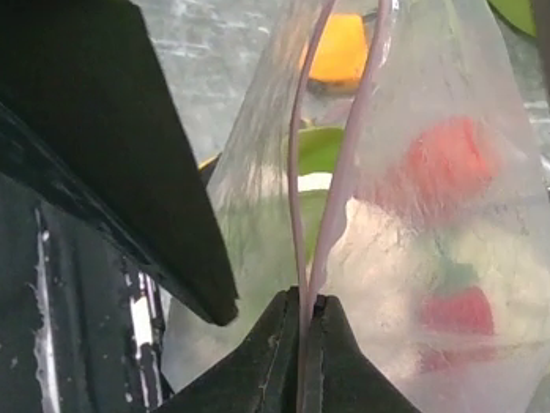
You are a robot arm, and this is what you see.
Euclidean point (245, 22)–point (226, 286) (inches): 15.8
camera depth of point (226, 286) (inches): 6.1
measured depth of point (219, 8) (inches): 21.0
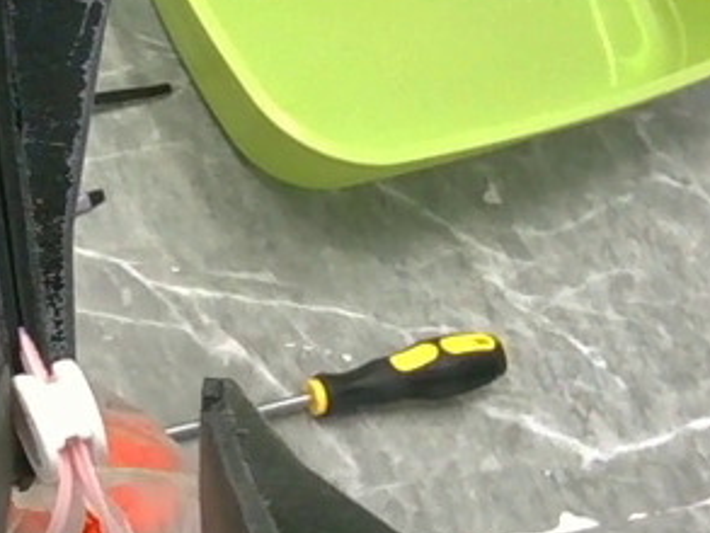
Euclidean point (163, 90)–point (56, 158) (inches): 16.3
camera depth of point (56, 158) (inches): 5.6
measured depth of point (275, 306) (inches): 20.7
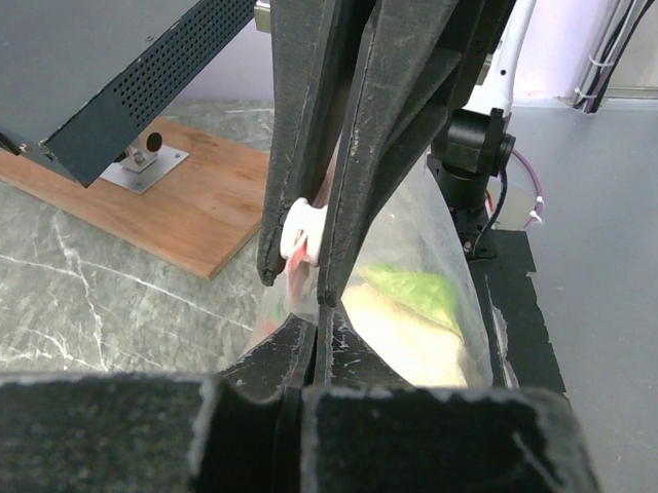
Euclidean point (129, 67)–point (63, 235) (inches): 14.8
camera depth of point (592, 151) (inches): 25.8
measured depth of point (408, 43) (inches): 3.6
